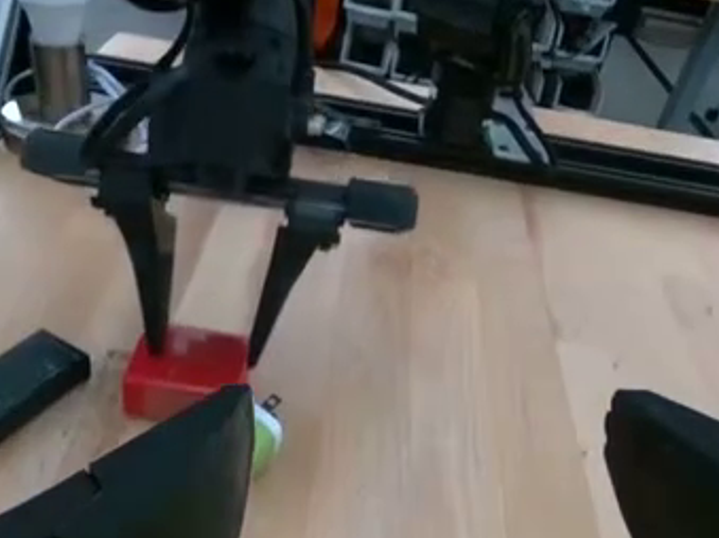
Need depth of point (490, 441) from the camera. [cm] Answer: Somewhere near 35.9 cm.
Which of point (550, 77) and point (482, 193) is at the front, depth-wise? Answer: That's point (482, 193).
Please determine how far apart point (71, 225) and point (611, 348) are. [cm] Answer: 36.2 cm or so.
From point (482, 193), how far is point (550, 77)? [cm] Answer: 174.2 cm
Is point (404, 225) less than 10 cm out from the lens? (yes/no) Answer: no
